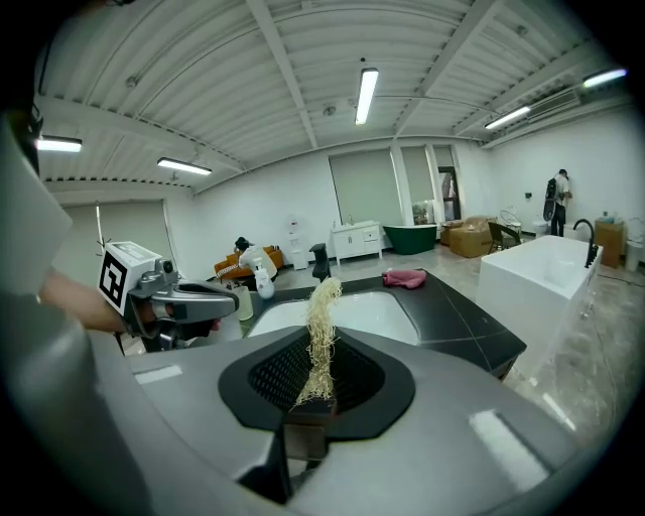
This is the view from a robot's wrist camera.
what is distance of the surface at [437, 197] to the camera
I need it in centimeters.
Looks like 315.3 cm.
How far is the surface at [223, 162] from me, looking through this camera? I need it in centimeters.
Looks like 255.9 cm.
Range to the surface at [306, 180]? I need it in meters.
3.356 m or so.
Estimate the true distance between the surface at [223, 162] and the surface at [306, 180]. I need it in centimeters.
I'd say 187.0 cm.
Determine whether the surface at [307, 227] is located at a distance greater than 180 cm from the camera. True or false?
True
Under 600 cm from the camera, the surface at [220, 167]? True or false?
True
